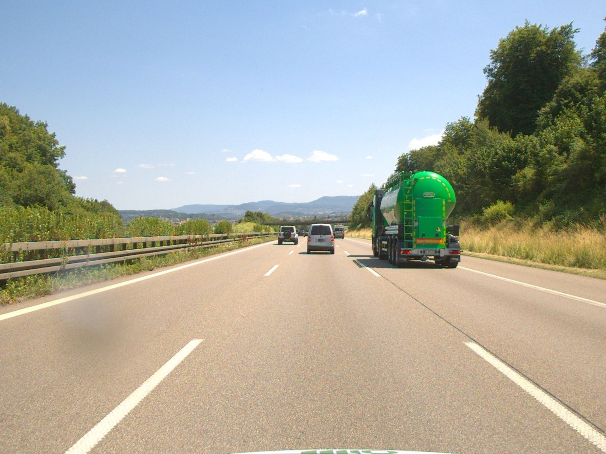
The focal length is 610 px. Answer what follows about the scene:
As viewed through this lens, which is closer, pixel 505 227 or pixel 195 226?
pixel 195 226

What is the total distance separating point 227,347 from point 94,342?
185 centimetres

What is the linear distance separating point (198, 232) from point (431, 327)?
27301 millimetres

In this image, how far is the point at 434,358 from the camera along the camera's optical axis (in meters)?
7.21

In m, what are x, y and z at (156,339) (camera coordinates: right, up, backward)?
(-2.02, -1.48, -8.49)

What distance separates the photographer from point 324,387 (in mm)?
5843

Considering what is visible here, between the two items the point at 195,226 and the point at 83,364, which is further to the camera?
the point at 195,226

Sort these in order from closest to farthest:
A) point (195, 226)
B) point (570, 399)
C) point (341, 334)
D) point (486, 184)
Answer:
1. point (570, 399)
2. point (341, 334)
3. point (195, 226)
4. point (486, 184)

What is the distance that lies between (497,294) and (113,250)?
1291cm

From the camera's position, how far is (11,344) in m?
7.91

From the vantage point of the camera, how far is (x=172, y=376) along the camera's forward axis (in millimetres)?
6319

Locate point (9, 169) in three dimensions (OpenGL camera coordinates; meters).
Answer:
(-37.92, 7.06, -79.93)

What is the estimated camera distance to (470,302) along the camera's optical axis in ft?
42.1

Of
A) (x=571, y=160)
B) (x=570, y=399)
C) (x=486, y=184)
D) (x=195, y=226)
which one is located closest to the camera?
(x=570, y=399)

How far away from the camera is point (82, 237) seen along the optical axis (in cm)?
1826

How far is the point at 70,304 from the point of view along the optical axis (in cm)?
1214

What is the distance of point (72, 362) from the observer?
703cm

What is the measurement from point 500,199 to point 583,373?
51.7 meters

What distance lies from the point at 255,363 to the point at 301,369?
2.07 ft

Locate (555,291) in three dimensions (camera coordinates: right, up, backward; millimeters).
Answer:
(6252, -1524, -14994)

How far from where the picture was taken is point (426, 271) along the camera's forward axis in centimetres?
2252

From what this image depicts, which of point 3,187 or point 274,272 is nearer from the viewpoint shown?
point 274,272

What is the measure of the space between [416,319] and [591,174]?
33.5 meters
